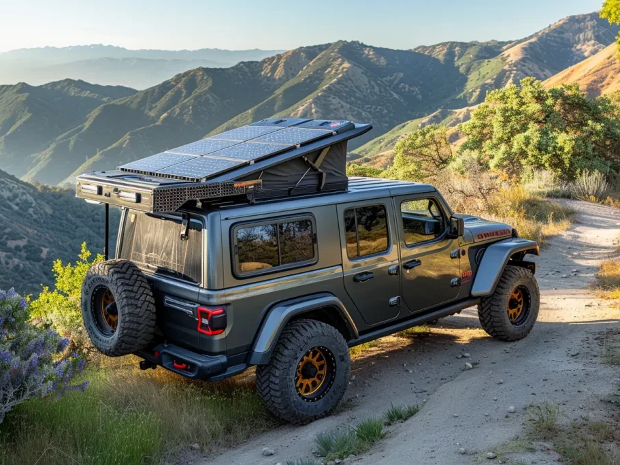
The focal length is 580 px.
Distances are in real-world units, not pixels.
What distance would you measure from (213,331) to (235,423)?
40.7 inches

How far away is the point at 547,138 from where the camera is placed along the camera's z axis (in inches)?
774

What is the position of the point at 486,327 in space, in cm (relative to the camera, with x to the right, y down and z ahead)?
(214, 115, 704)

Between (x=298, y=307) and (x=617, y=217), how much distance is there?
13.4 m

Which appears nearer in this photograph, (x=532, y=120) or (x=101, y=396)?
(x=101, y=396)

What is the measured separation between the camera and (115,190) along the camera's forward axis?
4998 mm

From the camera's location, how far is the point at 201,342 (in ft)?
15.8

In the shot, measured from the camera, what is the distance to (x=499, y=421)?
459 centimetres

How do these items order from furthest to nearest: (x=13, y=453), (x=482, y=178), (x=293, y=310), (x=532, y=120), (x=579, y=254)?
(x=532, y=120) > (x=482, y=178) > (x=579, y=254) > (x=293, y=310) > (x=13, y=453)

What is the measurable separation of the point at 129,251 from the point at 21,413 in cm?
167

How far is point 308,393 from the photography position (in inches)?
210

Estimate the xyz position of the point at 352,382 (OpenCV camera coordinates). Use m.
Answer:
(0.46, 1.60, 6.21)

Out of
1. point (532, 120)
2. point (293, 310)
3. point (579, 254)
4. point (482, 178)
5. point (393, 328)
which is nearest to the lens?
point (293, 310)

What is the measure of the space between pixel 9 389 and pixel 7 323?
768mm

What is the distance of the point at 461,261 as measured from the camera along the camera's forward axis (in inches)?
263

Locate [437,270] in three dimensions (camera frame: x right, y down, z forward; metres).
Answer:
(1.41, 0.42, 6.41)

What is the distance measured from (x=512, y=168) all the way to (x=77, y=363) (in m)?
18.3

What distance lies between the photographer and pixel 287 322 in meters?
5.13

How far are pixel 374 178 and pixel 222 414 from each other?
3.36 meters

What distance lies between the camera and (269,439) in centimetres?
497

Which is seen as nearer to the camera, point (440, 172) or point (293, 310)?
point (293, 310)

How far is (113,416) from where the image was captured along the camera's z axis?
195 inches
